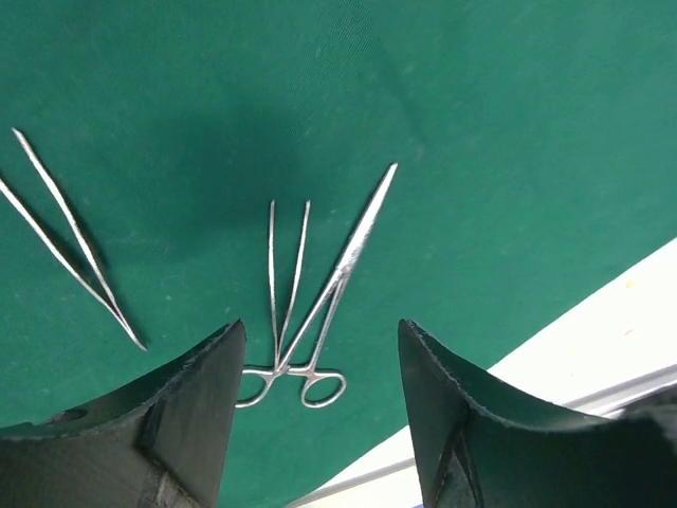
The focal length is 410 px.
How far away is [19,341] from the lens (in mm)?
167

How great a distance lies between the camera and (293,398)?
247mm

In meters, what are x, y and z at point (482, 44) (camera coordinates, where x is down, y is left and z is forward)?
(-0.083, -0.054, 0.159)

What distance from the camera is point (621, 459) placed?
38 mm

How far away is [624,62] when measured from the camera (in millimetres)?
186

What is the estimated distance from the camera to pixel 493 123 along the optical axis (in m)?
0.181

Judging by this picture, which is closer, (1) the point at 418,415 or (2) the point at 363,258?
(1) the point at 418,415

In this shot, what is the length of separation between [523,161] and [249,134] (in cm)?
13.1

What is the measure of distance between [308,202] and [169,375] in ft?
0.321

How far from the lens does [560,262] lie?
0.839 ft

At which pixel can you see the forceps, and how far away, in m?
(327, 316), 0.214 m

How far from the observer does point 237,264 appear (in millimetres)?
180

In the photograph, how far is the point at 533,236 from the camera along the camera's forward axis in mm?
233

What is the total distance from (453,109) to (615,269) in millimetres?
191

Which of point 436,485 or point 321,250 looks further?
point 321,250

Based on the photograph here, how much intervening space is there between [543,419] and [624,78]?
0.196 m

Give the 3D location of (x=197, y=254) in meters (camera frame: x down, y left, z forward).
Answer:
(-0.001, 0.062, 0.171)

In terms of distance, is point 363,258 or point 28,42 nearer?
point 28,42
